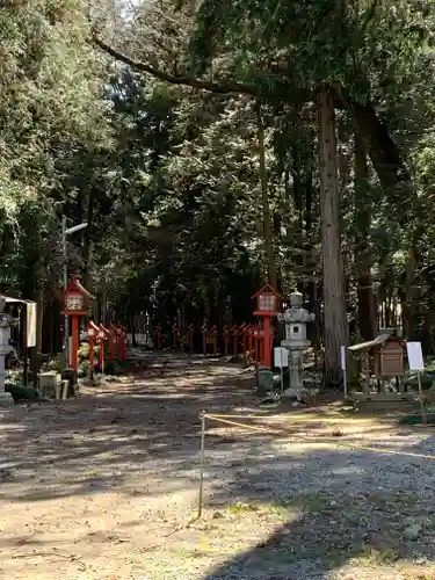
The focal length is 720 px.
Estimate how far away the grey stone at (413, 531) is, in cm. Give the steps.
Edges: (404, 531), (420, 531)
Physical span ≈ 11.9 cm
Span in pixels = 420 - 404 = 16 px
Distance from the camera = focal length × physical span / span in pixels = 720 × 11.9 / 16 = 535.5 cm
